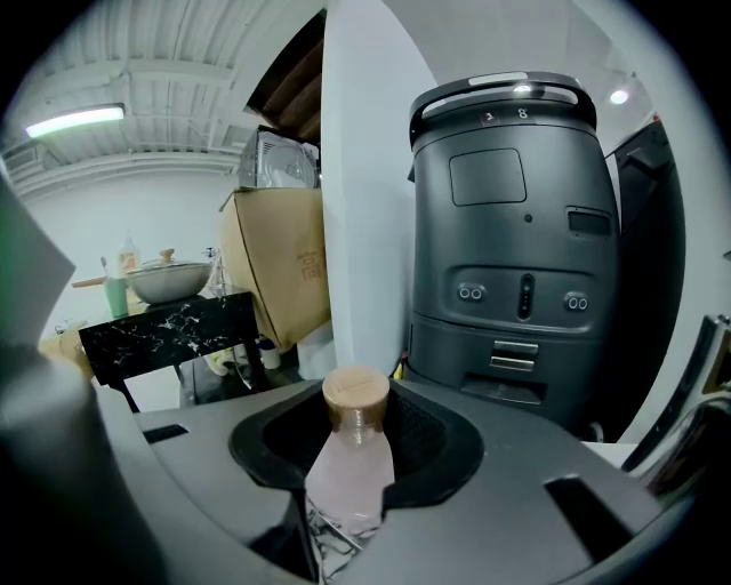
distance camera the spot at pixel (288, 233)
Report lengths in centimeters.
46.0 cm

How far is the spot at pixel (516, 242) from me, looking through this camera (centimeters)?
27.4 cm

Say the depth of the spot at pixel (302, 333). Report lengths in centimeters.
54.6 cm

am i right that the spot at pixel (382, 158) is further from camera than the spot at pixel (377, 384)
yes

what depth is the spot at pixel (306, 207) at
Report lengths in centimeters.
48.8 cm

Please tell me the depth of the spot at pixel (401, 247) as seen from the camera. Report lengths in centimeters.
70.5 cm

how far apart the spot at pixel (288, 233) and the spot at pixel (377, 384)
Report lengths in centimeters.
48.7 cm

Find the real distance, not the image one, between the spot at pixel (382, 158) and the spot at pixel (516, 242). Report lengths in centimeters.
54.6 cm

